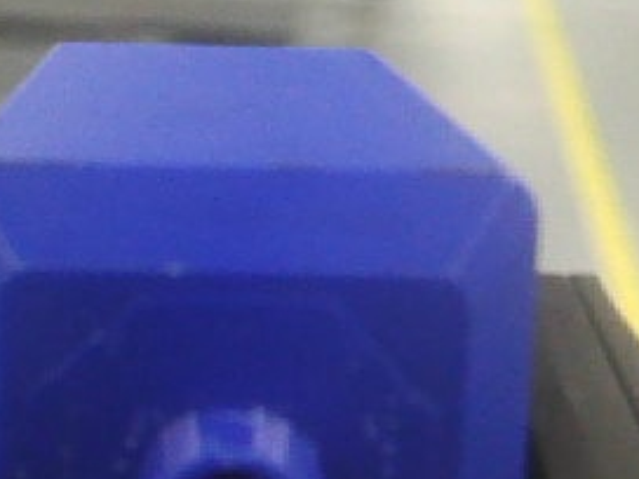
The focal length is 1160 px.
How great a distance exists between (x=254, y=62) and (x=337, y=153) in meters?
0.033

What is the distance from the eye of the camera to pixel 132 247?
7.8cm

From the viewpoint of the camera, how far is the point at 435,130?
0.321 feet

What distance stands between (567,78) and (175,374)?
2842 mm

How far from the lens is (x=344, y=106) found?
10.4 centimetres

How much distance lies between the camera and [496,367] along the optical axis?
8.3 centimetres

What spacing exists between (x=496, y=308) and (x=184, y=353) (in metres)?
0.022

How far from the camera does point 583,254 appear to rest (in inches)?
84.80

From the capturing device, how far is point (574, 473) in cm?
8.8

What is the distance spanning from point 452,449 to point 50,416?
0.027m

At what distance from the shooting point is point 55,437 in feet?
0.259

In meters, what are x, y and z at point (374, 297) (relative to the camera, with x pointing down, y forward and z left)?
(0.004, 0.079, -0.004)

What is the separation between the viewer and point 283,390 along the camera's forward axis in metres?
0.080

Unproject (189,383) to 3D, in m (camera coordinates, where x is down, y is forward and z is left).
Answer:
(0.010, 0.079, 0.009)

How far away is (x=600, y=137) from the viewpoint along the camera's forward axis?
2550 millimetres

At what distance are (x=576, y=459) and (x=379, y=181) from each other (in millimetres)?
24

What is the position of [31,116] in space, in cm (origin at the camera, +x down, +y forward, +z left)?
(-1.0, 9.5, 2.4)
